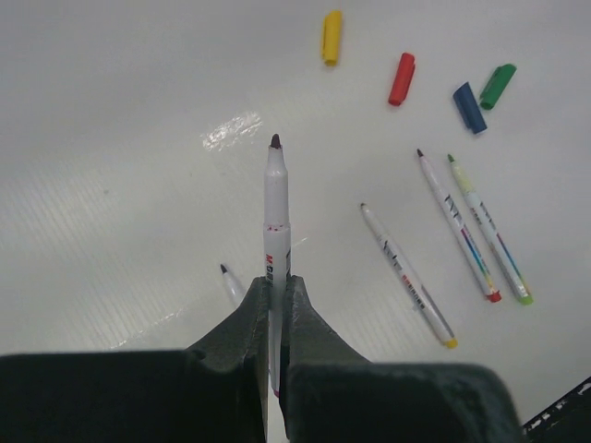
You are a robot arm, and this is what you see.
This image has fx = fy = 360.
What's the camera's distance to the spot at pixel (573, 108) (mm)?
I'd estimate 311 millimetres.
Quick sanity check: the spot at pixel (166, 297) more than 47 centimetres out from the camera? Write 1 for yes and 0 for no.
0
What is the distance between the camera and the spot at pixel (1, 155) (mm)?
That's 248 millimetres.
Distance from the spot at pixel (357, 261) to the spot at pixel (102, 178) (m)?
Just about 0.196 metres.
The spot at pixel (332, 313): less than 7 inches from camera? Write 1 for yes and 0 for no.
0
